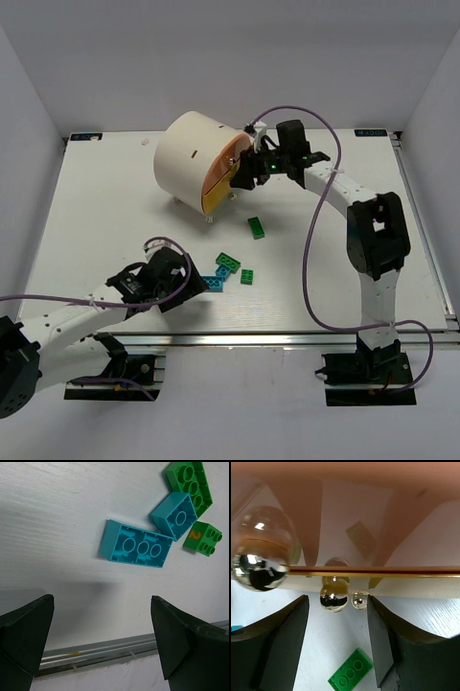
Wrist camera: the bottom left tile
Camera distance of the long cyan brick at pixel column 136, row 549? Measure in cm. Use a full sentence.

Relative to the camera, the long cyan brick at pixel column 136, row 549 sits at a depth of 16.6cm.

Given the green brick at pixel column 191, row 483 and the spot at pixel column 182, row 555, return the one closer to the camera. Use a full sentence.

In the comparison between the green brick at pixel column 191, row 483 and the spot at pixel column 182, row 555, the closer to the camera is the green brick at pixel column 191, row 483.

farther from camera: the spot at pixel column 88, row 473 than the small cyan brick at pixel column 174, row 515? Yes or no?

no

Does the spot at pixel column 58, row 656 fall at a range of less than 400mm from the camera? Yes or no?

yes

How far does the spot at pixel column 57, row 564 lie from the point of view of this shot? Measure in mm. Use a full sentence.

Relative to the camera, the spot at pixel column 57, row 564 sits at a depth of 156mm.

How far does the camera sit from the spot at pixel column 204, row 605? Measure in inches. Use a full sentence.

From the viewpoint of this photo, the spot at pixel column 204, row 605 is 12.5in away.

